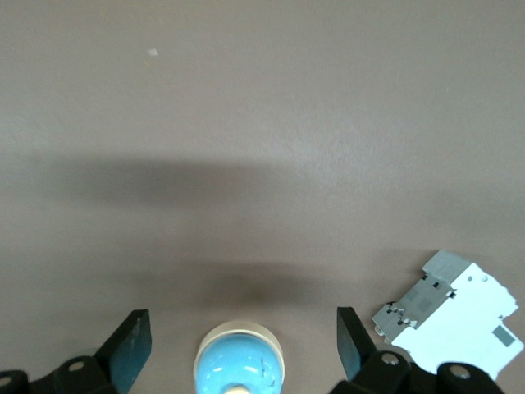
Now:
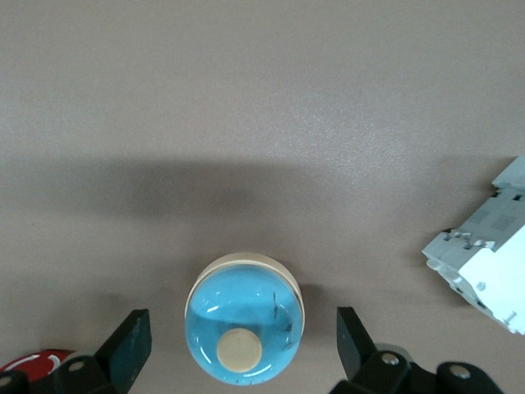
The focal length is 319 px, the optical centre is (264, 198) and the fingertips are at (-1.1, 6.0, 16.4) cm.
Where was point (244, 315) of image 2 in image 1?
[240, 374]
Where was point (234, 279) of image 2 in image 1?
[233, 346]
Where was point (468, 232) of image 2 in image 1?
[403, 308]
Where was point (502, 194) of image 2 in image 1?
[428, 278]
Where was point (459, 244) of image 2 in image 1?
[395, 318]
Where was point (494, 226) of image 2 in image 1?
[418, 307]
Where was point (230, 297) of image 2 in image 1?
[230, 360]
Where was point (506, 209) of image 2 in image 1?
[428, 293]
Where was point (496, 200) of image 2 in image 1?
[424, 283]
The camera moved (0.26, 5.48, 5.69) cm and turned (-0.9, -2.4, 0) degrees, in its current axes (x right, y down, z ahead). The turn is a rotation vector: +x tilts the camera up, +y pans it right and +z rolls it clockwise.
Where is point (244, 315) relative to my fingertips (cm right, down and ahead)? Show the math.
Match in image 1: (240, 374)
Lens distortion: small
Without the rotation = (240, 374) rotated by (0.9, 2.4, 0) degrees = (254, 367)
Parallax in y = 367 − 315 = 52 px
Pixels from centre = 367 − 198 = 169 px
Depth = (focal length × move down − pixels from centre × move ahead) ÷ parallax = (319 × 5.48 − 169 × 5.69) ÷ 52 = (1748.12 − 961.61) ÷ 52 = 786.51 ÷ 52 = 15.1 cm
Right of the camera = (x − centre x) × depth ÷ focal length = (244 − 264) × 15.1 ÷ 319 = -0.9 cm
Down from the camera = (y − centre y) × depth ÷ focal length = (315 − 198) × 15.1 ÷ 319 = 5.5 cm
Offset = (right, down, depth) − fingertips = (-0.9, 5.5, 15.1) − (-1.1, 6.0, 16.4) = (0.2, -0.5, -1.3) cm
Between the fingers? yes
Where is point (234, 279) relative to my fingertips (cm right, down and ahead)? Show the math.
Match in image 1: (233, 346)
Lens distortion: small
Without the rotation = (233, 346) rotated by (0.9, 2.4, 0) degrees = (247, 339)
Parallax in y = 339 − 279 = 60 px
Pixels from centre = 339 − 198 = 141 px
Depth = (focal length × move down − pixels from centre × move ahead) ÷ parallax = (319 × 5.48 − 141 × 5.69) ÷ 60 = (1748.12 − 802.29) ÷ 60 = 945.83 ÷ 60 = 15.8 cm
Right of the camera = (x − centre x) × depth ÷ focal length = (234 − 264) × 15.8 ÷ 319 = -1.5 cm
Down from the camera = (y − centre y) × depth ÷ focal length = (279 − 198) × 15.8 ÷ 319 = 4.0 cm
Offset = (right, down, depth) − fingertips = (-1.5, 4.0, 15.8) − (-1.1, 6.0, 16.4) = (-0.4, -2.0, -0.6) cm
Between the fingers? no
